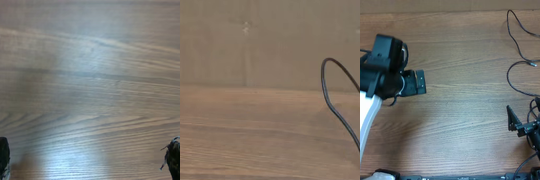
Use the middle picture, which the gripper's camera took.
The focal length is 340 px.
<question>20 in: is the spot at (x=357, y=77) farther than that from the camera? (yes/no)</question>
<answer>Yes.</answer>
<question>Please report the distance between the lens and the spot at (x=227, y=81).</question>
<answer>66.5 cm.</answer>
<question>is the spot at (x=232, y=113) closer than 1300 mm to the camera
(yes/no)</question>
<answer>Yes.</answer>
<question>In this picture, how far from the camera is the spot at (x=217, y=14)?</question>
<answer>61.9 cm.</answer>
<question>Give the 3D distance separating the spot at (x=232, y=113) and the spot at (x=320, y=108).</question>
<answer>14.4 cm.</answer>
